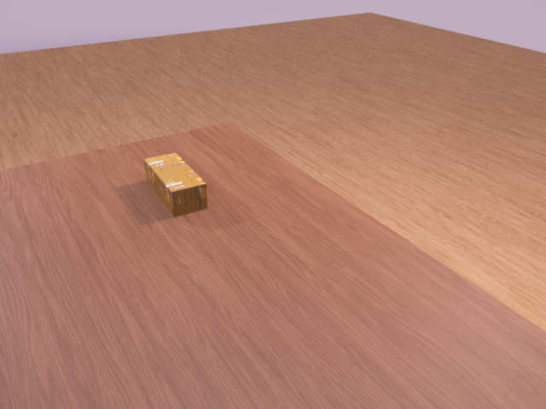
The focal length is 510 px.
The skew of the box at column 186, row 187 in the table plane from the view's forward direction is 30°.
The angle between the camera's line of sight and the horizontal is 30°.
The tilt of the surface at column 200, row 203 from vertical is 0°.
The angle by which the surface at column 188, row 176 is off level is 0°.
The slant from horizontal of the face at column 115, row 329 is 0°.
